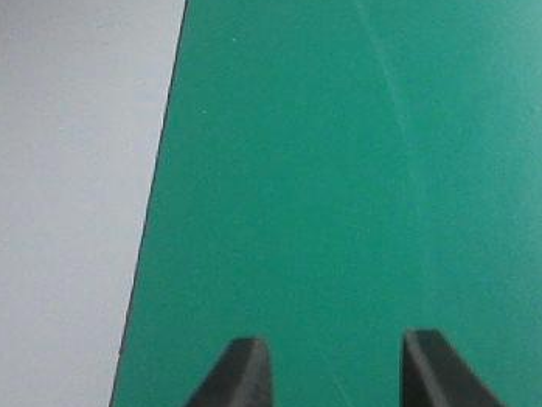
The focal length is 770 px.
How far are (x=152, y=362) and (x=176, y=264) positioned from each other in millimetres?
61

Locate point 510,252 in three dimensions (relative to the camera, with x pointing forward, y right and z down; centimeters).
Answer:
(39.4, 12.5, 2.6)

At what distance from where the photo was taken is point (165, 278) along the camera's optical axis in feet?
1.58

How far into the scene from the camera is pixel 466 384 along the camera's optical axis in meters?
0.09

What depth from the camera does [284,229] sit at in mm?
459

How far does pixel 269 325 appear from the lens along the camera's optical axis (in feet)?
1.43

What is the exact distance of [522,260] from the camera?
390 millimetres

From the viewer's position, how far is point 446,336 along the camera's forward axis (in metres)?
0.39

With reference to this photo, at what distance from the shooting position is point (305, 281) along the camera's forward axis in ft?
1.44

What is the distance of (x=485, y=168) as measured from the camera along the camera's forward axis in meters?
0.42

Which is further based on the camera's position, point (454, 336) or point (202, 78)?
point (202, 78)

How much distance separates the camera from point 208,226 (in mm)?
484

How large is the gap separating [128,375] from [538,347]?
0.24 metres

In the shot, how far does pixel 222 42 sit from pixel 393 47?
13.0 cm

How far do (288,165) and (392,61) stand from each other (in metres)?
0.09

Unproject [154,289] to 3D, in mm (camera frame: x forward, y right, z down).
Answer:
(481, -71, 53)

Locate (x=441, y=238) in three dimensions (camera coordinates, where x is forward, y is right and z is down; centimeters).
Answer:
(41.3, 9.3, 1.9)

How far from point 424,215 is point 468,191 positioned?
0.03 meters

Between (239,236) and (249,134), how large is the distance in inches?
2.85
